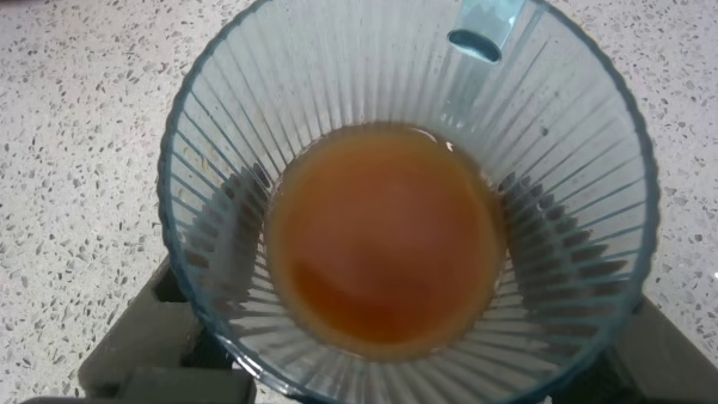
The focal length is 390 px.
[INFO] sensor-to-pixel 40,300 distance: 0.162 metres
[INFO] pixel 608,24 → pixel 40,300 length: 0.309 metres
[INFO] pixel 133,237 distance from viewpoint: 0.171 metres
